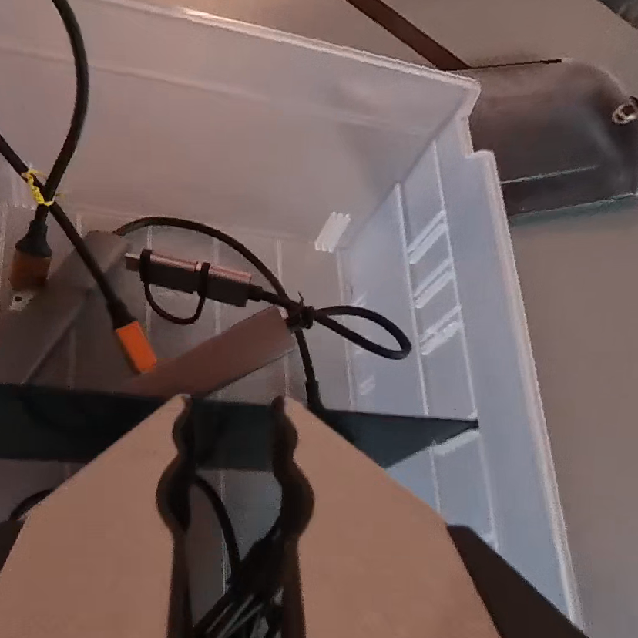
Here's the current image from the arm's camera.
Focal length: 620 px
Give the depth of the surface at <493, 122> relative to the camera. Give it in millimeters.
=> 450mm.
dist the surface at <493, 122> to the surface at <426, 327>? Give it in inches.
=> 8.3in.
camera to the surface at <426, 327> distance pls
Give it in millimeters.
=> 287mm.
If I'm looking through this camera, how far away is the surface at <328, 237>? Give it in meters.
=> 0.353m.
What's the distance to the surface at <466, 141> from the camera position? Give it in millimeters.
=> 295mm.
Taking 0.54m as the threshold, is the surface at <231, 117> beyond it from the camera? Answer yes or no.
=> No.
